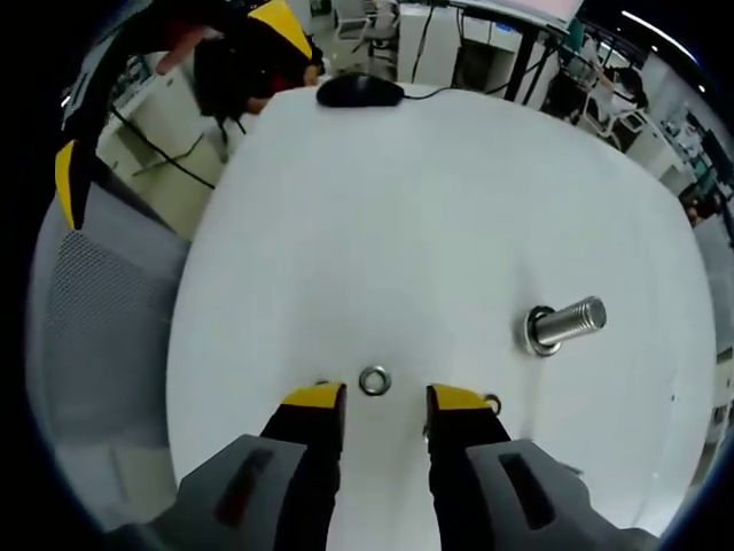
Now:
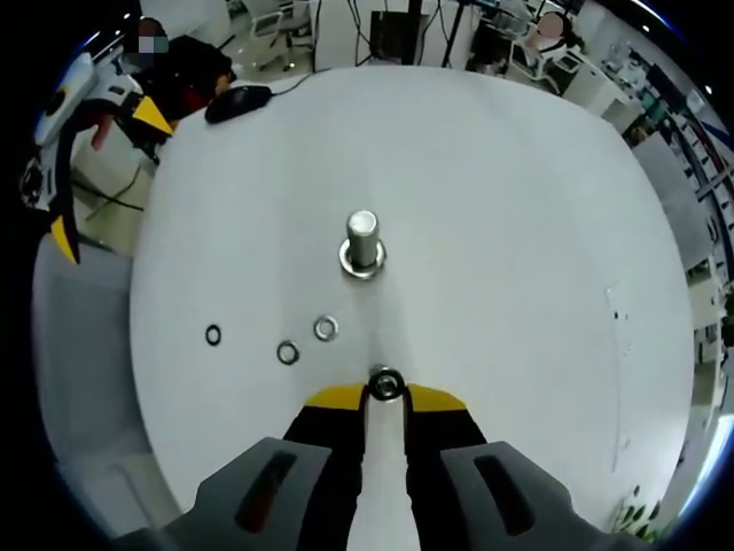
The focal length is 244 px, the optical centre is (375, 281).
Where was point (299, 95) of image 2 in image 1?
[435, 108]
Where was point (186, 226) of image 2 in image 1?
[285, 226]
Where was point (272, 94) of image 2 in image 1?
[404, 96]
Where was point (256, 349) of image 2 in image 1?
[387, 427]
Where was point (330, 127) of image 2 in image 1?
[482, 158]
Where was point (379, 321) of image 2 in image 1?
[533, 405]
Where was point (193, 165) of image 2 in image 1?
[297, 148]
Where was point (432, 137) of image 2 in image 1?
[575, 201]
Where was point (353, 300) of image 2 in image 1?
[516, 379]
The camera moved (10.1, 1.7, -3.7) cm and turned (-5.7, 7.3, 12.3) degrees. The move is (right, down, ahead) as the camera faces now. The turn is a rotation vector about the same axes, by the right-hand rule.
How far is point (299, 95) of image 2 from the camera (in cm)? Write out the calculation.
Match in image 1: (435, 108)
Lens distortion: too large to triangulate
Depth ≈ 25.8 cm
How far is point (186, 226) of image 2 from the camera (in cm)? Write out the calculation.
Match in image 1: (285, 226)
Lens distortion: too large to triangulate
Depth ≈ 19.8 cm
